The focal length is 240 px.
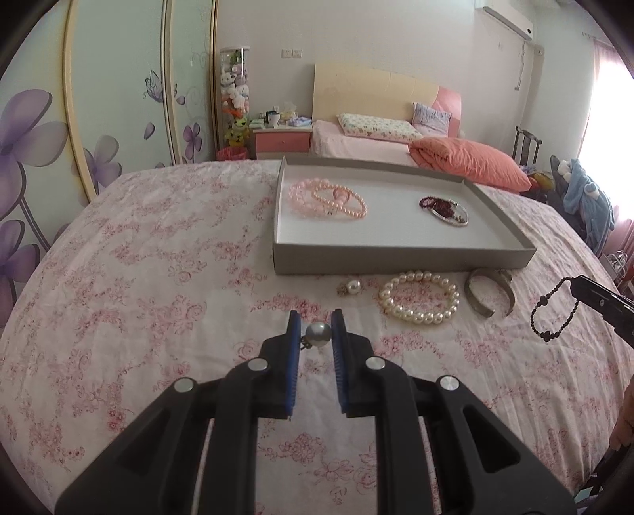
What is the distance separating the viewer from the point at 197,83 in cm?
131.6

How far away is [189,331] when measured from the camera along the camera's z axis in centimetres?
16.1

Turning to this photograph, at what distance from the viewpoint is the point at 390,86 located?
1.718m

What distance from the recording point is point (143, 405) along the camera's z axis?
0.362 feet

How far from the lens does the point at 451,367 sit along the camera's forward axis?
0.496ft

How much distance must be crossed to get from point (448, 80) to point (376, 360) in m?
2.746

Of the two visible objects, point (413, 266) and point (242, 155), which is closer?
point (413, 266)

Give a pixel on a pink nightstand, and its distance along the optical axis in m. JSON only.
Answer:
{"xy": [282, 141], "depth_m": 1.755}

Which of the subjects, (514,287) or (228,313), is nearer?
(228,313)

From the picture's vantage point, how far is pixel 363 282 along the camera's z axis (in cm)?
21.2

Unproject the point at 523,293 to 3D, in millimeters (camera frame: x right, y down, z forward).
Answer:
(248, 42, 211)

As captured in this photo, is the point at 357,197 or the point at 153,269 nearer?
the point at 153,269

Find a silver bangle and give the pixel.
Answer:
[446, 210]

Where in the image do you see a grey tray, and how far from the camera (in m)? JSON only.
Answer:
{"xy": [400, 260], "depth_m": 0.206}

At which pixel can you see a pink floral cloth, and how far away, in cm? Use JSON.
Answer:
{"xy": [139, 297], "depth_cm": 17.5}

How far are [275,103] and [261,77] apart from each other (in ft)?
0.964

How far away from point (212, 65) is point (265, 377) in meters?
2.338

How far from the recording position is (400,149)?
4.978 ft

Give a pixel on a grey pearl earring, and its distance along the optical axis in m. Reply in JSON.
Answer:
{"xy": [318, 330], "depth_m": 0.118}

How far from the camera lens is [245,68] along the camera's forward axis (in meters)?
1.489

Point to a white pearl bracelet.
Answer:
[420, 297]

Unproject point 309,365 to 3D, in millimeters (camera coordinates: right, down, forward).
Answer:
(-4, 72, 153)

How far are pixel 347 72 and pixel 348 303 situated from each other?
2.197 metres
